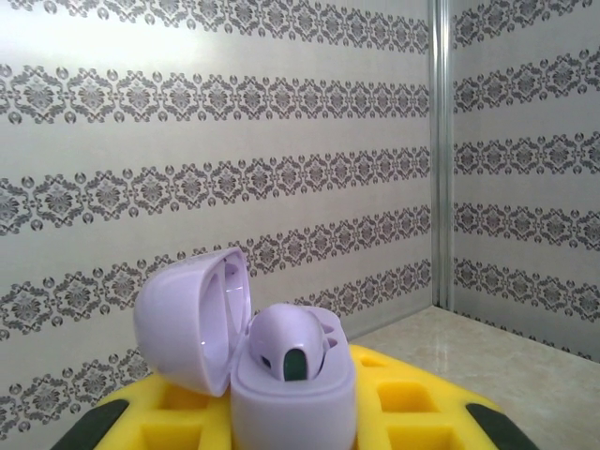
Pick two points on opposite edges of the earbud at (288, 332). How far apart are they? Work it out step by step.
Physical span: about 1.4 cm
Edges: (288, 305), (288, 381)
Apparent span = 381 - 305 = 76 px
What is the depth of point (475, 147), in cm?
78.9
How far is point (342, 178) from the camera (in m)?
0.73
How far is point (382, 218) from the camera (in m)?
0.80
